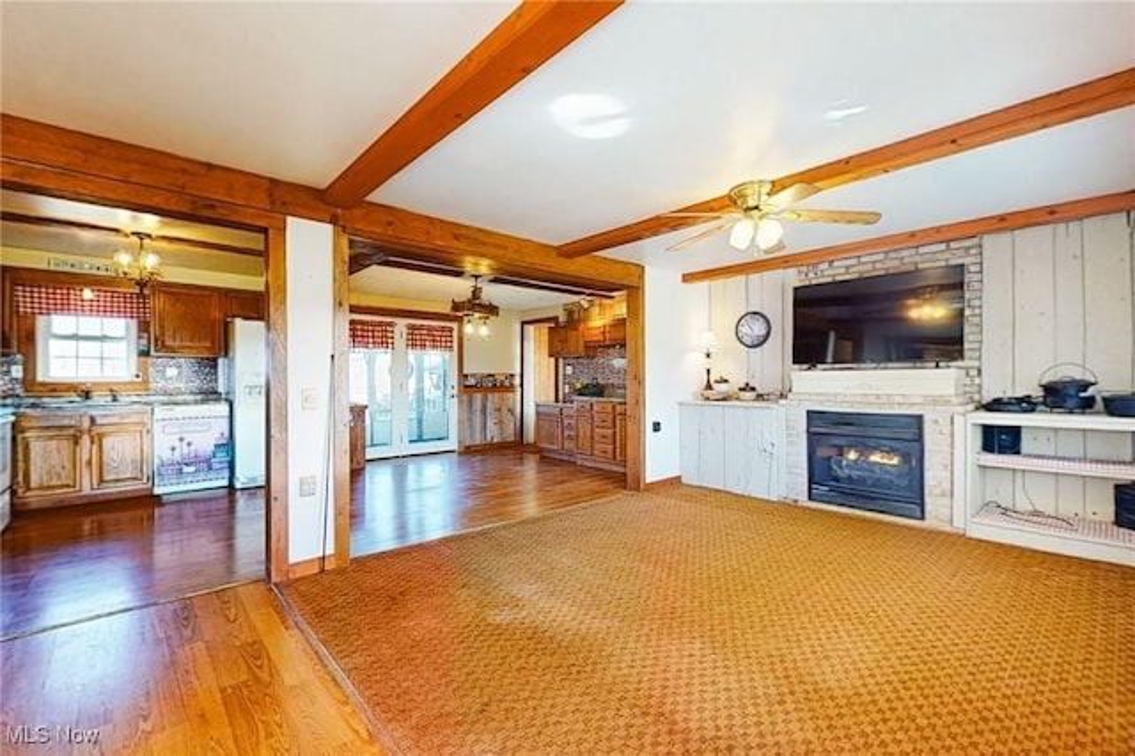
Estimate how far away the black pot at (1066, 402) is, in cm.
359.2
